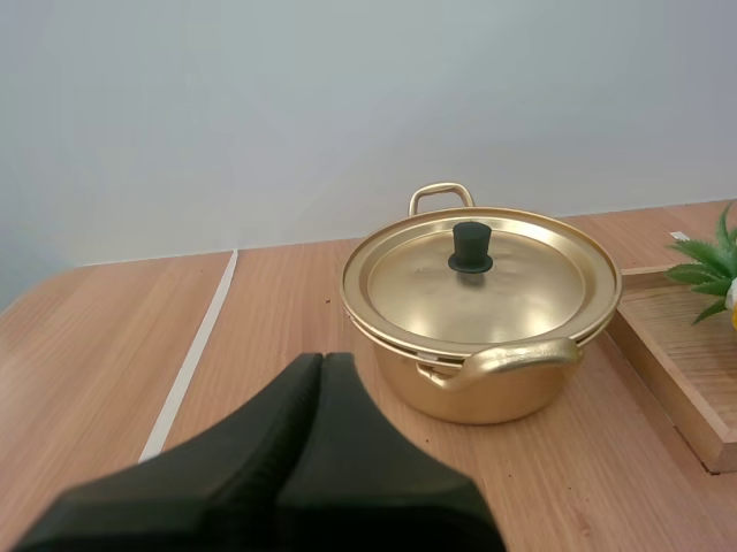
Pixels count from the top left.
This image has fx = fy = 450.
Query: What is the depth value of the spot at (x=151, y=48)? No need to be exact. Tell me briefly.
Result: 0.39 m.
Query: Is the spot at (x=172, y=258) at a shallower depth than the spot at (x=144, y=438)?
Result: nope
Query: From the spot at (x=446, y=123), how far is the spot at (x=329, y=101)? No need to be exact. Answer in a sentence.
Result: They're about 0.11 m apart.
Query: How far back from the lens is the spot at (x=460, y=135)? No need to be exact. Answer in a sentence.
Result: It's roughly 0.44 m from the lens.
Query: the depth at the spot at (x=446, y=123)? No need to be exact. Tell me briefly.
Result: 0.44 m.
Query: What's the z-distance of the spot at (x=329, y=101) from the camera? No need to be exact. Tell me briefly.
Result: Around 0.42 m.
